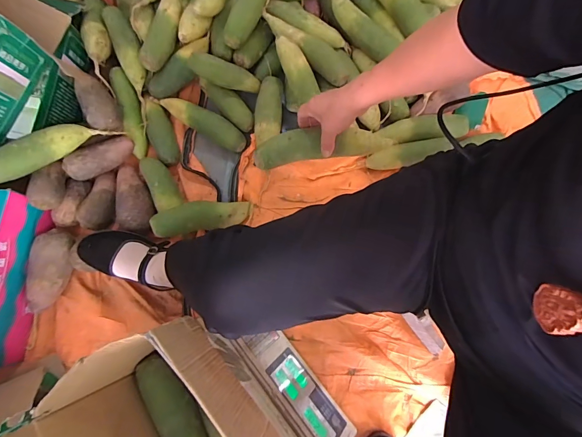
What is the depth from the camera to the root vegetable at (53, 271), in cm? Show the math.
Edges: (52, 228), (46, 309)
True size across the view ≈ 16.6 cm
Size in pixels = √((52 - 46)² + (309 - 228)²) = 81 px
Focal length ≈ 330 px
Distance = focal length · true size / size in pixels = 330 · 16.6 / 81 = 67.6 cm
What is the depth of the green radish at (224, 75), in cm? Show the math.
Edges: (188, 59), (259, 88)
True size across the view ≈ 17.1 cm
Size in pixels = √((259 - 188)² + (88 - 59)²) = 77 px
Distance = focal length · true size / size in pixels = 330 · 17.1 / 77 = 73.3 cm
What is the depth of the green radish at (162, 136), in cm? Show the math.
Edges: (148, 98), (169, 165)
True size across the view ≈ 16.1 cm
Size in pixels = √((169 - 148)² + (165 - 98)²) = 70 px
Distance = focal length · true size / size in pixels = 330 · 16.1 / 70 = 75.9 cm
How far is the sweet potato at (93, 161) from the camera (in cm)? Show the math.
Edges: (64, 171), (133, 144)
True size across the view ≈ 15.9 cm
Size in pixels = √((133 - 64)² + (171 - 144)²) = 74 px
Distance = focal length · true size / size in pixels = 330 · 15.9 / 74 = 70.9 cm
